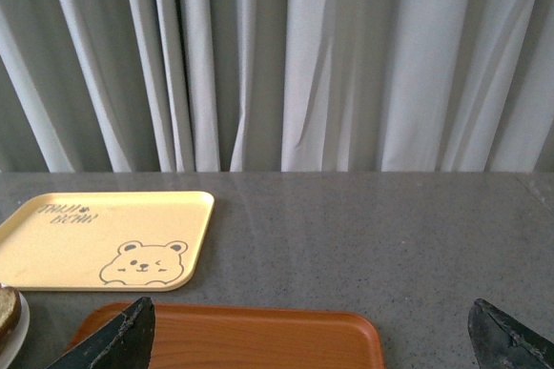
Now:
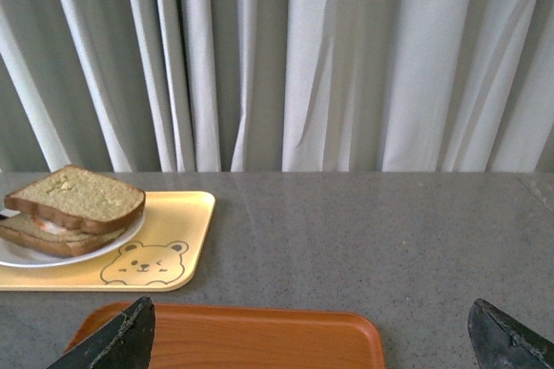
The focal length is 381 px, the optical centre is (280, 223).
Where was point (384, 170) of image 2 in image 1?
[383, 170]
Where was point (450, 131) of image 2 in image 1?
[449, 130]
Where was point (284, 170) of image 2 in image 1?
[283, 169]
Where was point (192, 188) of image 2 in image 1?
[191, 188]
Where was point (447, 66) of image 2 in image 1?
[446, 66]
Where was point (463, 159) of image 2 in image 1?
[462, 159]
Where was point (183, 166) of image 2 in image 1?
[182, 166]
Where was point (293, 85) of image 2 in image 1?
[292, 85]
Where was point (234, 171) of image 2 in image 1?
[233, 171]
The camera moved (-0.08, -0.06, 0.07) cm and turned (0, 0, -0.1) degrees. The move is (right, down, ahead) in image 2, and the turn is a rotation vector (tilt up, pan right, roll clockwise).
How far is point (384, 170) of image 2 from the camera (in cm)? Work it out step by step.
Match in image 1: (383, 170)
Lens distortion: small
Without the rotation = (383, 170) rotated by (0, 0, 0.1) degrees = (383, 170)
Disparity in x = 383 - 384 = -1 px, too small to triangulate
Depth ≈ 69.5 cm
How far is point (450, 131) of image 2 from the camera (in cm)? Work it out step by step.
Match in image 1: (449, 130)
Lens distortion: small
Without the rotation = (449, 130) rotated by (0, 0, 0.1) degrees = (449, 130)
Disparity in x = 449 - 450 = -1 px, too small to triangulate
Depth ≈ 63.1 cm
